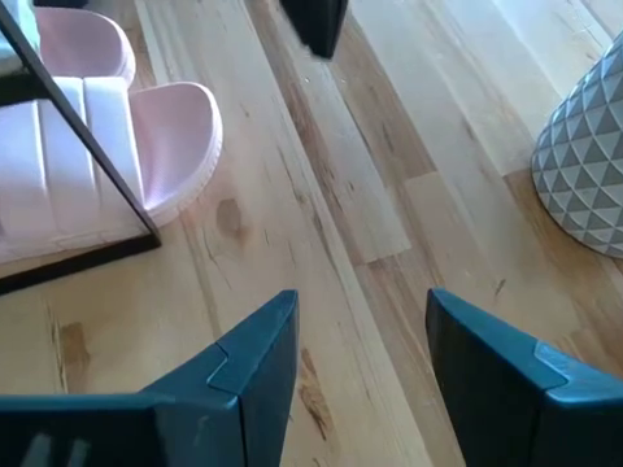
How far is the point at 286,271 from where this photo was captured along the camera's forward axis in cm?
27.0

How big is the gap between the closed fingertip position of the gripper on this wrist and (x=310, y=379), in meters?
0.151

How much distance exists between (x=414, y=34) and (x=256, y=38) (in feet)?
0.451

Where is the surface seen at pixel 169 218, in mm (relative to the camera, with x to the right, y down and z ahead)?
(-91, -10, 272)

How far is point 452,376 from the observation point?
0.288 ft

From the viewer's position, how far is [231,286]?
0.265 meters

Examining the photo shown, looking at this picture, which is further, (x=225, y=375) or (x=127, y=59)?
(x=127, y=59)

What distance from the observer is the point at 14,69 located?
134 millimetres

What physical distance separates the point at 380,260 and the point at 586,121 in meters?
0.149

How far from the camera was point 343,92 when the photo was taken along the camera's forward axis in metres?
0.332

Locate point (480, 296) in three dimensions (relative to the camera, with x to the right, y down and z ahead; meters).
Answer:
(0.111, 0.041, 0.269)

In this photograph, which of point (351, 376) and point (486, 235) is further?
point (486, 235)

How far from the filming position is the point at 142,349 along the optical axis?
0.809 feet

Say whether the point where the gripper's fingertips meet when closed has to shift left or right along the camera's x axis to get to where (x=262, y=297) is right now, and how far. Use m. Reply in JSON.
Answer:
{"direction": "left", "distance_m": 0.045}

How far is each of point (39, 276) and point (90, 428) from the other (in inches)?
10.55

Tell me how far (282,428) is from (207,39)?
0.339 metres

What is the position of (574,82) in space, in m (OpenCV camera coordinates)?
(0.227, -0.131, 0.350)

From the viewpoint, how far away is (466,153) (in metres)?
0.314

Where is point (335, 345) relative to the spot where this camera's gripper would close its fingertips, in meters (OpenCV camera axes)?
(0.000, 0.049, 0.144)

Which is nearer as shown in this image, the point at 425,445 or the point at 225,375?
the point at 225,375

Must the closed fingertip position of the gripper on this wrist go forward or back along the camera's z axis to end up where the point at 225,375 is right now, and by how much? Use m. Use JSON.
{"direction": "back", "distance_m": 0.046}

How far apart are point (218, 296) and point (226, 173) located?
8.9 cm

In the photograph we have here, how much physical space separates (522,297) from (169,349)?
224mm

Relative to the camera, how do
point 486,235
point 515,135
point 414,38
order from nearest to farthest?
point 486,235 → point 515,135 → point 414,38

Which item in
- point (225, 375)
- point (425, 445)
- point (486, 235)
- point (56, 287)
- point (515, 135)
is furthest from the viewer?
point (515, 135)

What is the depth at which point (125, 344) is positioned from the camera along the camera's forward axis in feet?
0.811

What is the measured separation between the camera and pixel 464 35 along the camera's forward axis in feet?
1.201
